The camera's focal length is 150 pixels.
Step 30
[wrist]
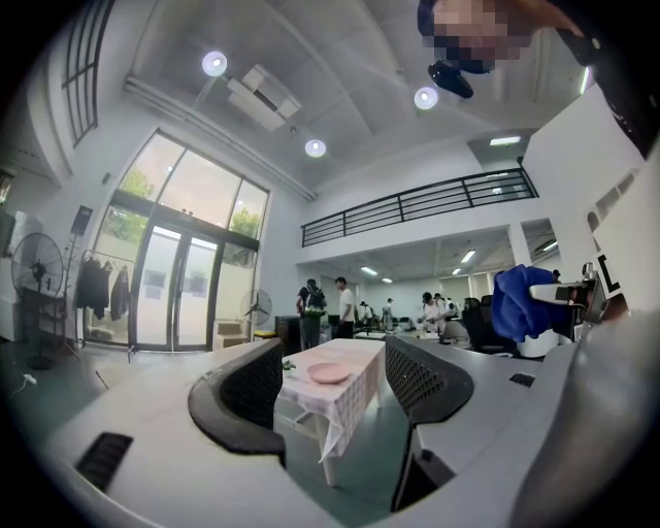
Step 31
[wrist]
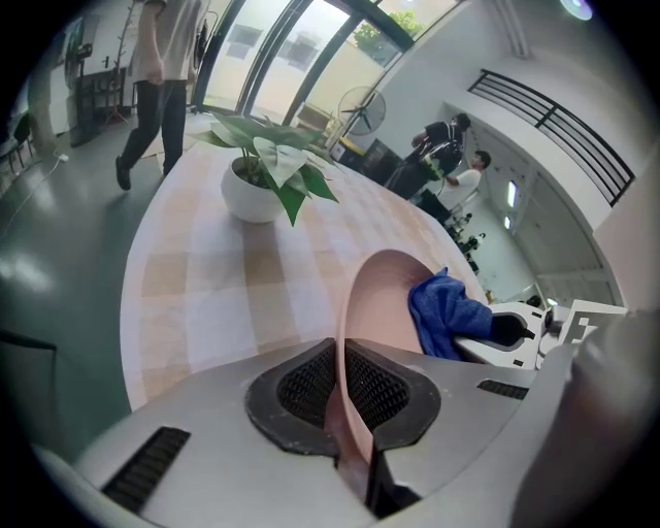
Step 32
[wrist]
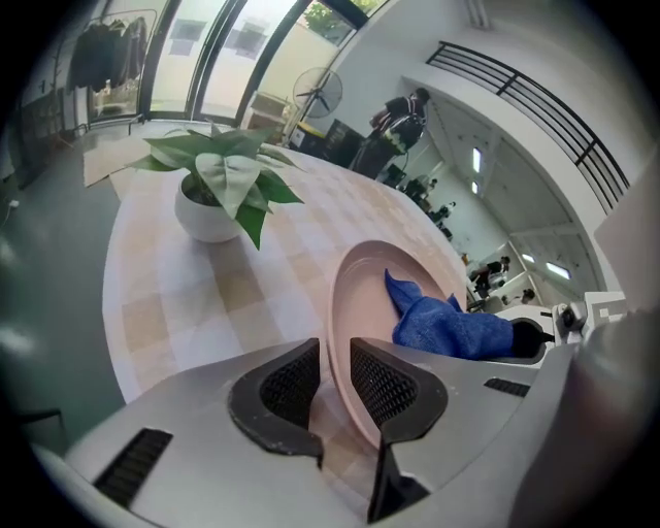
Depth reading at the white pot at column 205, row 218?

0.08 m.

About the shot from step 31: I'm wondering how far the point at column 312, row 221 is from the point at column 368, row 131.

Straight line: 2.98 m.

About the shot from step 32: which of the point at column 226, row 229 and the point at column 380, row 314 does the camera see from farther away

Farther: the point at column 380, row 314

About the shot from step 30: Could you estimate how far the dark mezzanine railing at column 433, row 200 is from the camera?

I'd say 3.04 m.

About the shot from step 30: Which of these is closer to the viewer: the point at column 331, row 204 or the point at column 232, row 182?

That's the point at column 232, row 182.

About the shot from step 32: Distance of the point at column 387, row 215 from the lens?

Estimated at 0.43 m.

